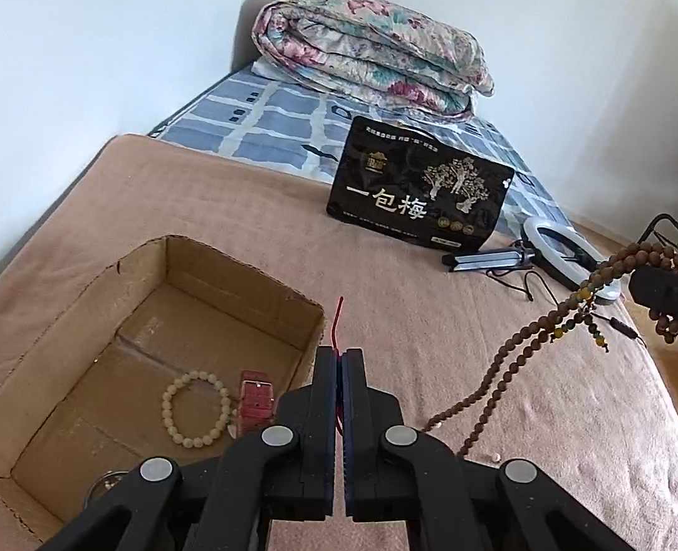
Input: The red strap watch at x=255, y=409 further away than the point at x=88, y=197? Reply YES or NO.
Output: NO.
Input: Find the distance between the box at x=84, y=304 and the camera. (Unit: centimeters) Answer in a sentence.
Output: From the viewpoint of this photo, the box at x=84, y=304 is 24.3 cm away.
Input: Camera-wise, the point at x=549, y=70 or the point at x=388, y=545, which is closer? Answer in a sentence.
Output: Weighing the point at x=549, y=70 against the point at x=388, y=545 for camera distance, the nearer is the point at x=388, y=545.
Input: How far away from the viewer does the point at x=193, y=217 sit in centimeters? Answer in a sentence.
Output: The range from the camera to the point at x=193, y=217 is 43.8 cm.
